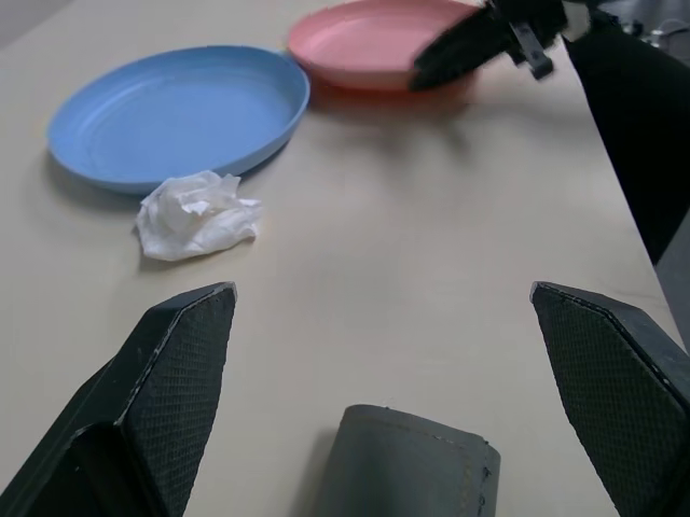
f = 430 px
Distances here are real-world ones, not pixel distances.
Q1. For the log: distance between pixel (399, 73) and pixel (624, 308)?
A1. Around 291 millimeters

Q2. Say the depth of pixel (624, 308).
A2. Around 75 millimeters

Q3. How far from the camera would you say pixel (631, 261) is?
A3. Around 231 millimeters

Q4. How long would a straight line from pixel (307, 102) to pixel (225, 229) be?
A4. Around 134 millimeters

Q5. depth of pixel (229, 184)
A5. Around 255 millimeters

